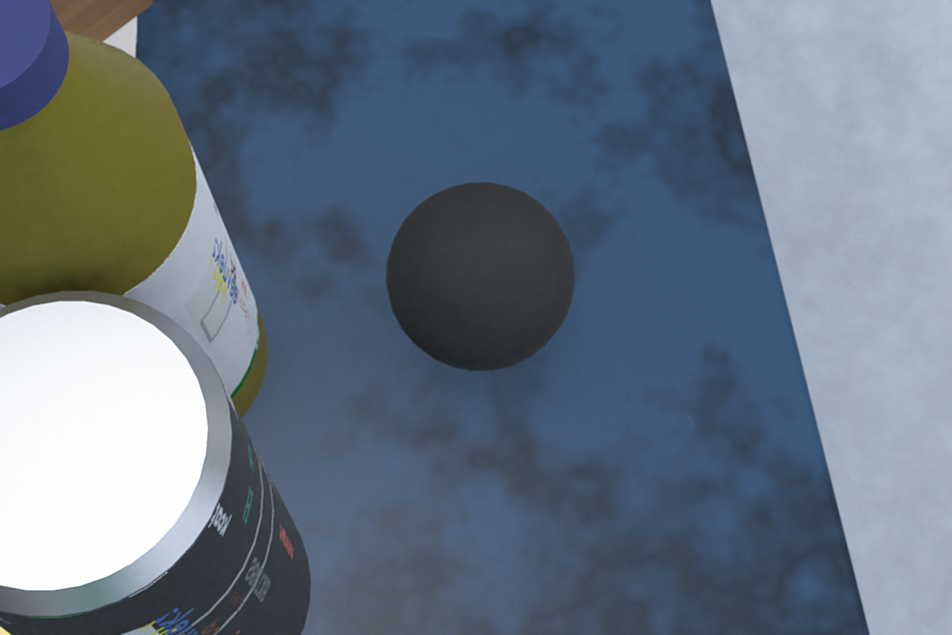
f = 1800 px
Operator: Given the spot at pixel (x=232, y=292) and the spot at pixel (x=88, y=603), return the one farther from the camera.
Robot: spot at pixel (x=232, y=292)
Operator: What distance is the ball at (x=480, y=276) from the camera at (inches)? Leave out the unit.
Robot: 17.1
Operator: The spot at pixel (x=196, y=384) and the spot at pixel (x=685, y=576): which one is nearer to the camera?
Robot: spot at pixel (x=196, y=384)
Operator: The spot at pixel (x=585, y=486): how much farther than the spot at pixel (x=249, y=466) (inches)? Leave out the unit.
Robot: 3.8
Operator: how far apart the ball at (x=480, y=276) and the spot at pixel (x=23, y=457)
Give it in inches. Leave out the unit.
Robot: 5.2
Operator: Under 10 inches from the camera, the spot at pixel (x=23, y=457)? Yes or no?
Robot: no
